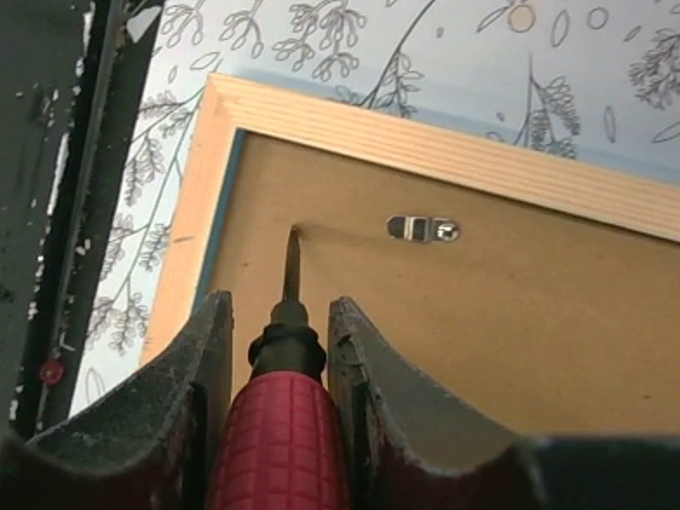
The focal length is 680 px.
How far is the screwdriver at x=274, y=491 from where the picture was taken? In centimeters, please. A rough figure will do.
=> About 9 cm.
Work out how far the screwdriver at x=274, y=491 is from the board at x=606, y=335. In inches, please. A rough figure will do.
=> Around 6 in, point to point.
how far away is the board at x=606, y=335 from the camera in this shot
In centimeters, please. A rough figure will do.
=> 21 cm from the camera.
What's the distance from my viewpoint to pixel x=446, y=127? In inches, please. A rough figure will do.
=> I'd estimate 9 in.
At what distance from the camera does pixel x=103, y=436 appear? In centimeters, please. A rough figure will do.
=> Pixel x=103, y=436 sits about 8 cm away.
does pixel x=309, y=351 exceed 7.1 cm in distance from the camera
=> Yep.
